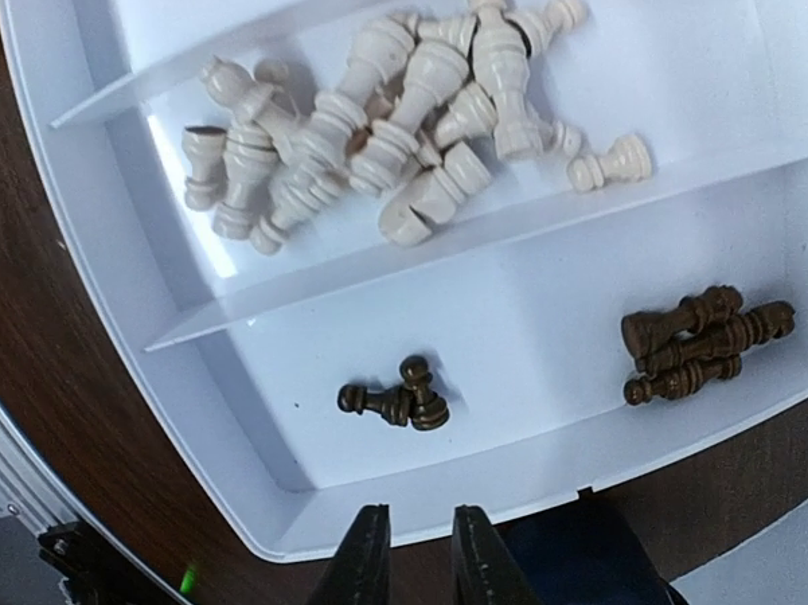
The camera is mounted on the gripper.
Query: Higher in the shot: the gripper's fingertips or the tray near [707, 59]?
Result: The tray near [707, 59].
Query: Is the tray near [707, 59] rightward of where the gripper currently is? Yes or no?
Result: Yes.
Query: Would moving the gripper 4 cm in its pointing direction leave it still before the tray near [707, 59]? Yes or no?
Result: Yes.
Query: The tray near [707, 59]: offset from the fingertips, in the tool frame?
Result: 10.8 cm to the right; 11.1 cm up; 9.3 cm forward.
